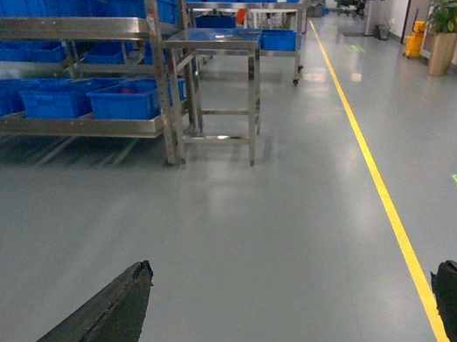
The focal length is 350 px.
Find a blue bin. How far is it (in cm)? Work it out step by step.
Position in the image: (134, 99)
Endpoints: (90, 99), (159, 99)
Size in pixels = 159 − 90 = 69 px
True size ≈ 39.6 cm
Depth = focal length × true size / size in pixels = 350 × 39.6 / 69 = 200.9 cm
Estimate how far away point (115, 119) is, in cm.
208.1
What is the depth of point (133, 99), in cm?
203.5
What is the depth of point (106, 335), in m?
0.07
